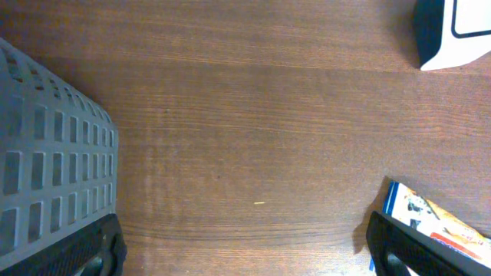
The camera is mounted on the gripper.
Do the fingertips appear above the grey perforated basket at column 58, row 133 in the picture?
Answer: no
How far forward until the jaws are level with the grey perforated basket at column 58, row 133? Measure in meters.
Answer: 0.112 meters
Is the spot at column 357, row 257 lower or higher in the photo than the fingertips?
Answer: lower
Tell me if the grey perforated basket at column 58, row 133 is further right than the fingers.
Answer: no
